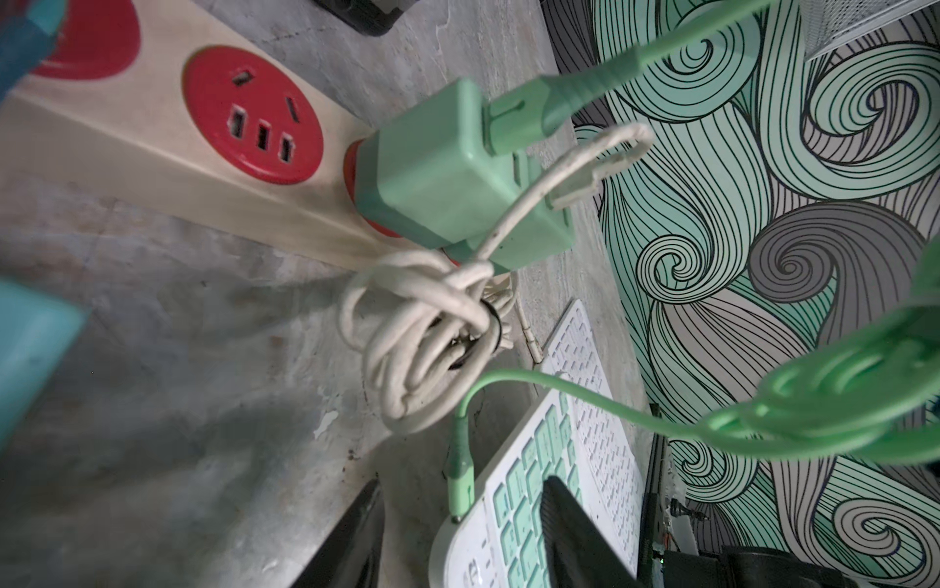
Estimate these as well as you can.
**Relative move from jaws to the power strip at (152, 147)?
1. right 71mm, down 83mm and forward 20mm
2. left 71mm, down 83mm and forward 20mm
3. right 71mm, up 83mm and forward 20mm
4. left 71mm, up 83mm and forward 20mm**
4

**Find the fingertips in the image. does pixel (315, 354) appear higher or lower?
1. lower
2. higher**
2

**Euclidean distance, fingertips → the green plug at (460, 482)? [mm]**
18mm.

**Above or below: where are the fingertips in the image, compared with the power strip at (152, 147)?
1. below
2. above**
1

